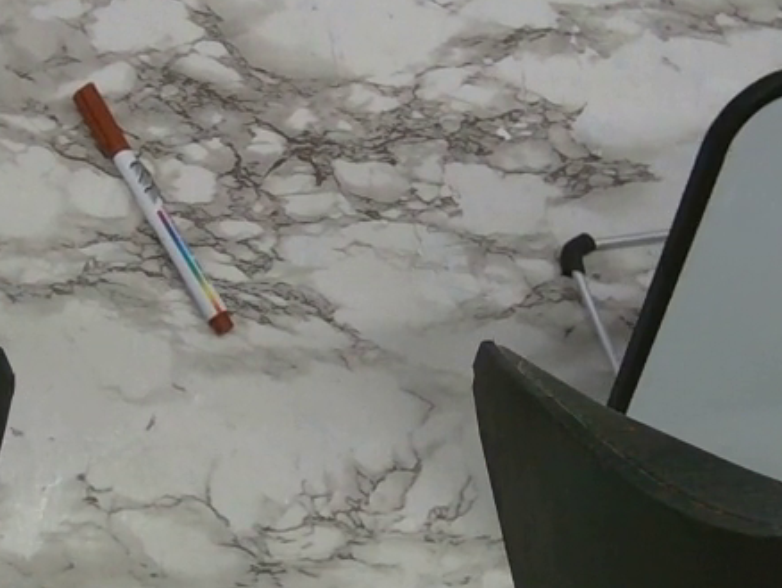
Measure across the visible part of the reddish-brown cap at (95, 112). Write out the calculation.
Physical size ≈ 3.7 cm
Endpoints: (81, 87), (117, 151)
Size in the image = √((117 − 81)² + (151 − 87)²) = 73 px
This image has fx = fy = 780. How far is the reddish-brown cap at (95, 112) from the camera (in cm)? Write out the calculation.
Depth = focal length × physical size / size in the image = 780 × 3.7 / 73 = 39.5 cm
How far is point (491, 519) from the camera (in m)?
0.339
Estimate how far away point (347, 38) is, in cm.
42.4
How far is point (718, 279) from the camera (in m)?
0.236
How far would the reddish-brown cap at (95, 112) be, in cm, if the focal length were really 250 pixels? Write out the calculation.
Depth = focal length × physical size / size in the image = 250 × 3.7 / 73 = 12.7 cm
